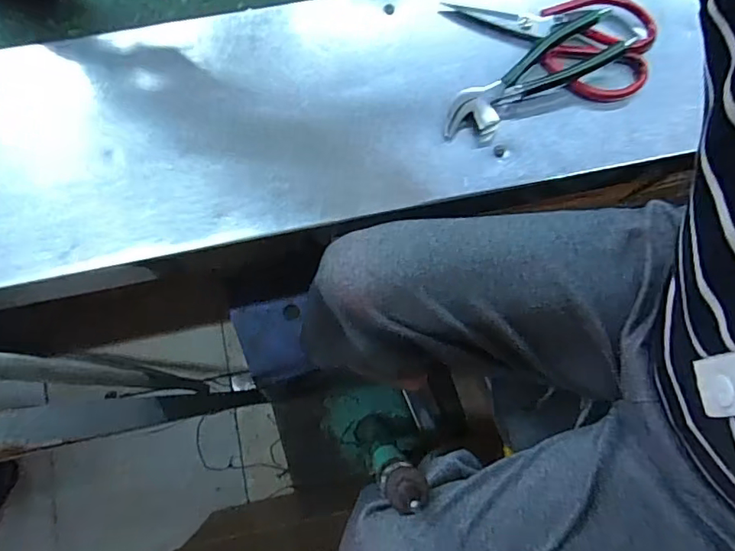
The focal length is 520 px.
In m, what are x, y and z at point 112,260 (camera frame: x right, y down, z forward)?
(-0.220, -0.013, 0.450)

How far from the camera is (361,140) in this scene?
488mm

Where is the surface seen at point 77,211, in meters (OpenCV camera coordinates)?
(-0.259, -0.058, 0.464)

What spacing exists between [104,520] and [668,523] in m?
1.056

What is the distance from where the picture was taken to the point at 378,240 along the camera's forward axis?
456mm

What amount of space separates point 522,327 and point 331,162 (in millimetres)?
230

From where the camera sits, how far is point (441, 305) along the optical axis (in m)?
0.452

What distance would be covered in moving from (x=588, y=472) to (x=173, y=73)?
0.527 meters

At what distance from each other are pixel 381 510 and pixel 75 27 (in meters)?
0.550

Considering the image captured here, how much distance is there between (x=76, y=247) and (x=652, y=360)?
0.508m

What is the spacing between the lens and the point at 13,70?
487mm

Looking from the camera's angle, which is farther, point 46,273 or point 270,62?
point 270,62

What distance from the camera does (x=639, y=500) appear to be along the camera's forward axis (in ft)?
1.453

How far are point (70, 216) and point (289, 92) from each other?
0.228m

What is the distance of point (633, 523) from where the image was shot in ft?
1.423

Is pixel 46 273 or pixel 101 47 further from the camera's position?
pixel 101 47

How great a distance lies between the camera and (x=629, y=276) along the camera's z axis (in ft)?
1.521

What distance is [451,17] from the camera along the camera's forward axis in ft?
1.674

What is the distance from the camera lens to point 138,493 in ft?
3.675

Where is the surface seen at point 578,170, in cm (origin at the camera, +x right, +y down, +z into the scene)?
(19.7, -9.9, 48.5)
